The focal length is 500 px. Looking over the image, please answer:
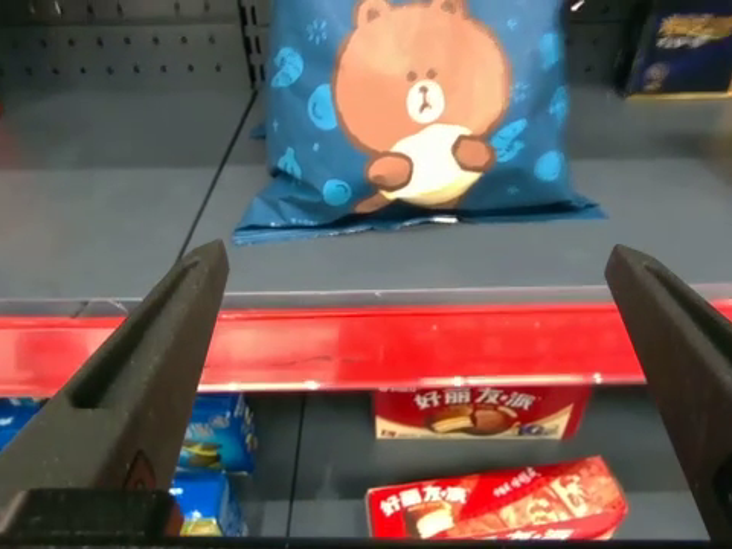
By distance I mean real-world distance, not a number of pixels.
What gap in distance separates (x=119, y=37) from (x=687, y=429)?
0.517 metres

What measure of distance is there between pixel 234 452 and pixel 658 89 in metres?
0.607

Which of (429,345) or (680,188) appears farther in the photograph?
(680,188)

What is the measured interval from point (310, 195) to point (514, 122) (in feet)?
0.390

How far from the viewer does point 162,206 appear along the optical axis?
12.69 inches

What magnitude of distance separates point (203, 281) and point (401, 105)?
18.0cm

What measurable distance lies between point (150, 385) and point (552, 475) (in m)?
0.531

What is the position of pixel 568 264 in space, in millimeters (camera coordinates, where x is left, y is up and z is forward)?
(-110, 5, 269)

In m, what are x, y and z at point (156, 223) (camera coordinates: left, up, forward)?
(0.127, 0.031, 0.307)

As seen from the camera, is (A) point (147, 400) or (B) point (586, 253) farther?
(B) point (586, 253)

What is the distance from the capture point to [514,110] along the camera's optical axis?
0.881 ft

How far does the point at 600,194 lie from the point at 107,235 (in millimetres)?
312

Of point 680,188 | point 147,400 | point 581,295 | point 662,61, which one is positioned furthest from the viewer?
point 662,61

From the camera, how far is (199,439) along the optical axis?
0.597 meters

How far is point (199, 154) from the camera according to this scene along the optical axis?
377 mm

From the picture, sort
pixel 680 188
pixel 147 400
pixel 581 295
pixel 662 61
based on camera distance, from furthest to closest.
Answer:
pixel 662 61 > pixel 680 188 > pixel 581 295 > pixel 147 400

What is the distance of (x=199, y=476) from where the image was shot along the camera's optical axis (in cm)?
51.9

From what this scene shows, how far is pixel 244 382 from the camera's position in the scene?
0.264 metres

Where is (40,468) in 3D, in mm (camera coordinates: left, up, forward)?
(42, -25, 66)

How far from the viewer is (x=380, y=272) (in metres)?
0.269

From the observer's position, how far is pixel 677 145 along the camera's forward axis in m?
0.382

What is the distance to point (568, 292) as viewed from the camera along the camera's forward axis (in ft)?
0.831
